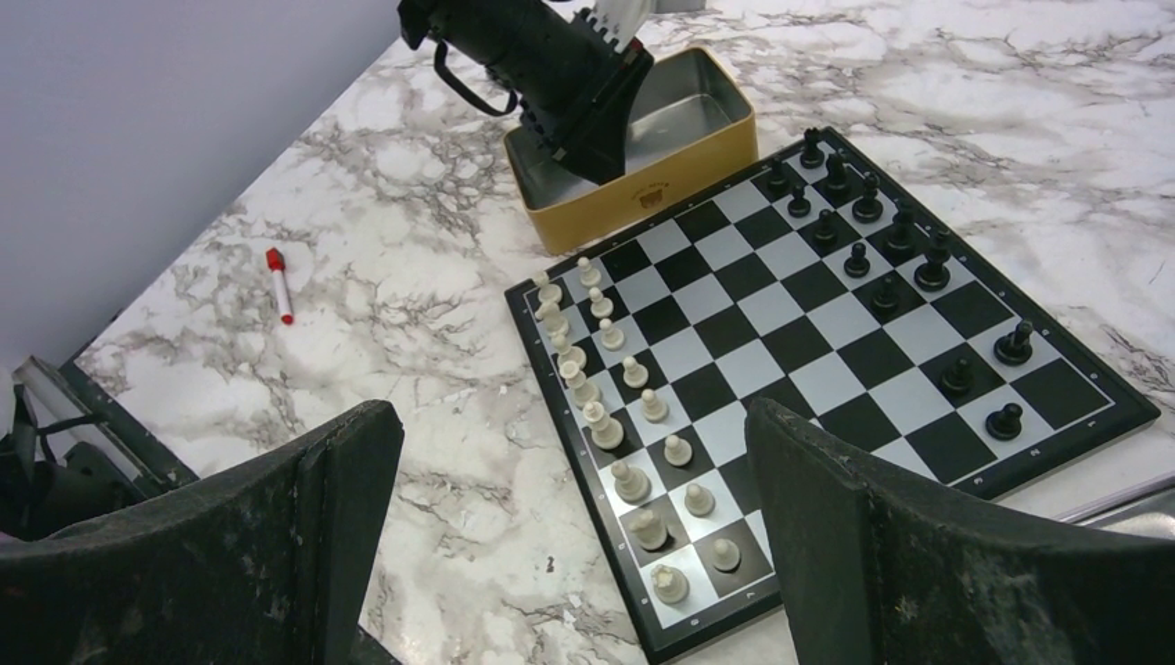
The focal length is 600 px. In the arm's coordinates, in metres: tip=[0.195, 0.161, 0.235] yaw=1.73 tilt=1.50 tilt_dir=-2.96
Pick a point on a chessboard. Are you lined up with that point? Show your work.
Chessboard: pixel (797, 294)
Where the gripper would land if lowered straight down: (698, 598)
Offset right in the image ≈ 0.084 m
Offset up in the image ≈ 0.178 m
Image right, in the arm's axes = (cos(yaw), sin(yaw)) = (cos(1.73), sin(1.73)) = (-0.159, 0.987)
Image up, in the arm's axes = (-sin(yaw), cos(yaw)) = (-0.987, -0.159)
Move = offset right × image right + offset up × image up = 0.084 × (-0.159, 0.987) + 0.178 × (-0.987, -0.159) = (-0.189, 0.055) m
New position = tip + move = (0.195, 0.161) + (-0.189, 0.055) = (0.006, 0.216) m
Length of the move = √((-0.189)² + 0.055²) = 0.197 m
Lined up (within 0.02 m)? 0.197 ≥ 0.02, so no
